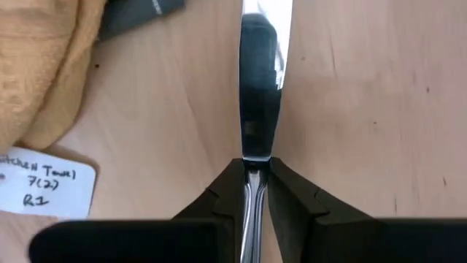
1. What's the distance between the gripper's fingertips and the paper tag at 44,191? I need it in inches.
4.3 in.
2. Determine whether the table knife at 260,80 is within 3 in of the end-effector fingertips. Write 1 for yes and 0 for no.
1
